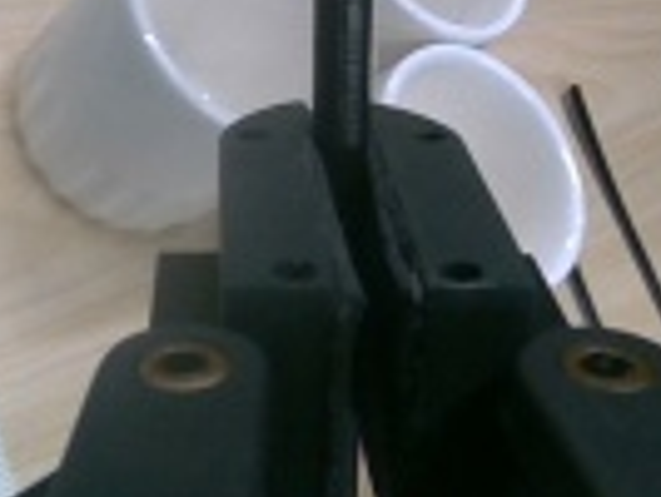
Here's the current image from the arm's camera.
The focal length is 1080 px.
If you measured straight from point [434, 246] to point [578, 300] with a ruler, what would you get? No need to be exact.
Around 29 cm.
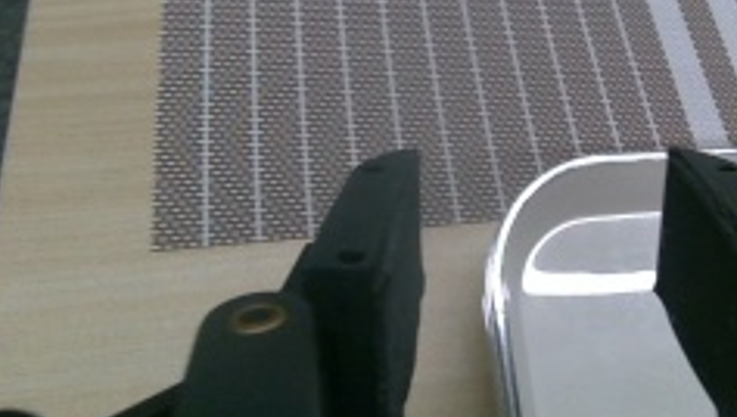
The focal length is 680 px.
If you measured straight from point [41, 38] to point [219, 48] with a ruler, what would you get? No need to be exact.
Around 5 cm.
